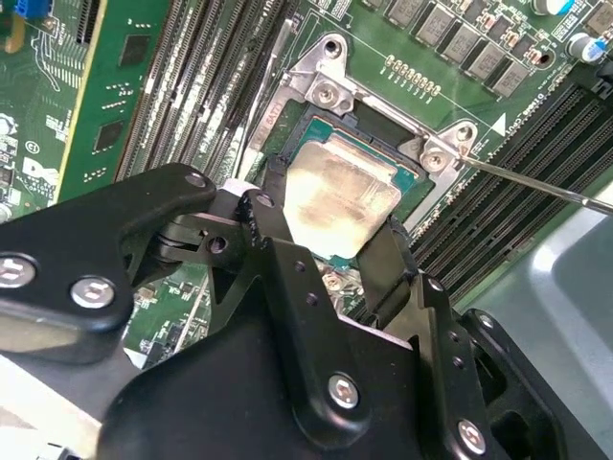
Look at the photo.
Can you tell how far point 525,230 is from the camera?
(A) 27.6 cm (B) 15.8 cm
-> (B) 15.8 cm
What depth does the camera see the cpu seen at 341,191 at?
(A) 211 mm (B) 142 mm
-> (B) 142 mm
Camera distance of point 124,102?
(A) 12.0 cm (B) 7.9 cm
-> (A) 12.0 cm
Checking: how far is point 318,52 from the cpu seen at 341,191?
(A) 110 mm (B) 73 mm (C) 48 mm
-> (C) 48 mm
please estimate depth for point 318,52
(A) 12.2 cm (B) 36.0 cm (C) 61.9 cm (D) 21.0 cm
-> (A) 12.2 cm
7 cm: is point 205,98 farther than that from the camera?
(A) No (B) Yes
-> (B) Yes
